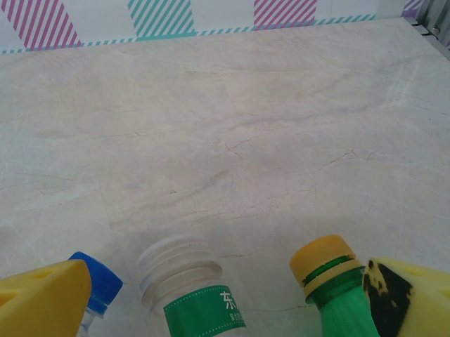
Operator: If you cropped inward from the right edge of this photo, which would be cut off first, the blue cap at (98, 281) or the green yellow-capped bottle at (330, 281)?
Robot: the green yellow-capped bottle
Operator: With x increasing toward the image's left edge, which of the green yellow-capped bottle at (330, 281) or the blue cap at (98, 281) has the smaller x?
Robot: the green yellow-capped bottle
